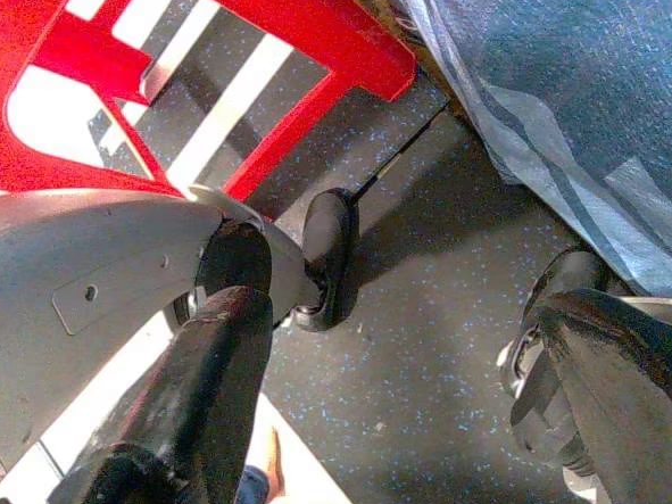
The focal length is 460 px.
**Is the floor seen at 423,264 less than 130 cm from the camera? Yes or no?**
yes

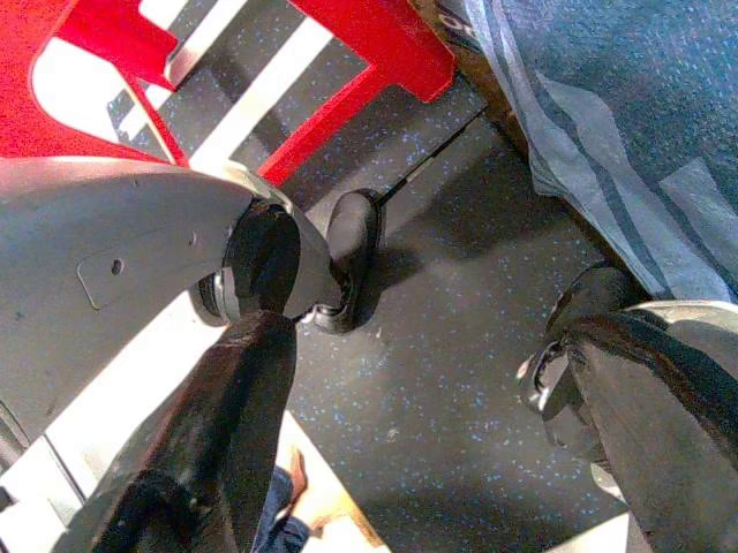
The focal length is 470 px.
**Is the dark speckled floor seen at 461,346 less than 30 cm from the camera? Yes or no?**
no

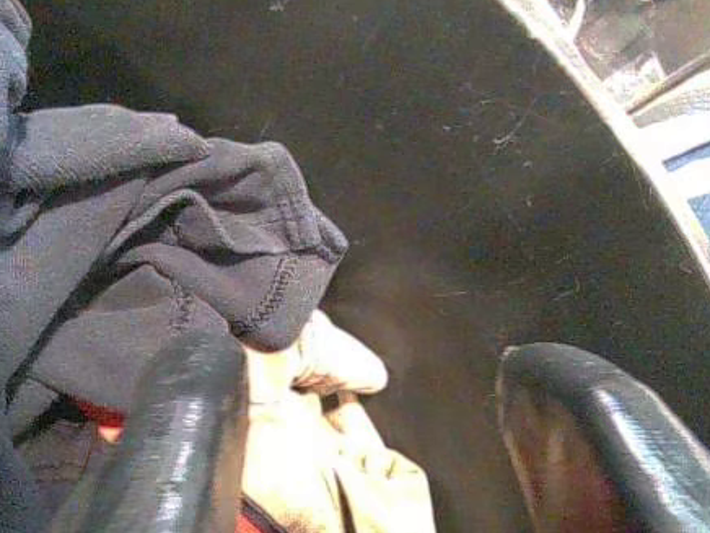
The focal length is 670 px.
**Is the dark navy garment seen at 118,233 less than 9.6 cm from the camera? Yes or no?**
no

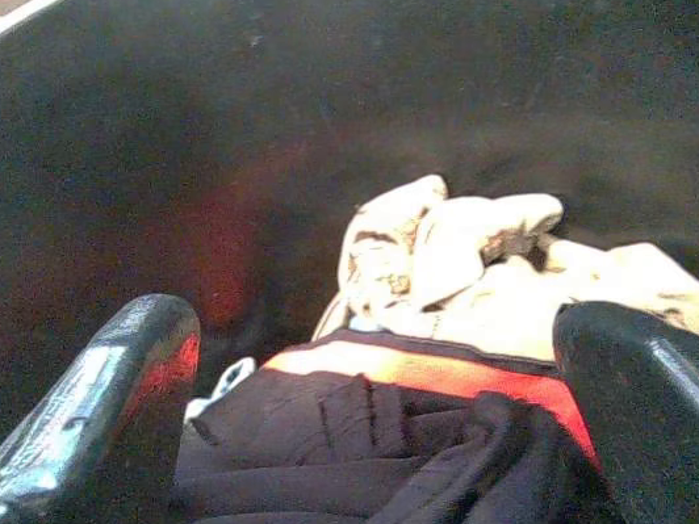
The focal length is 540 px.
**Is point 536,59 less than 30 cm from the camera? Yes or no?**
yes

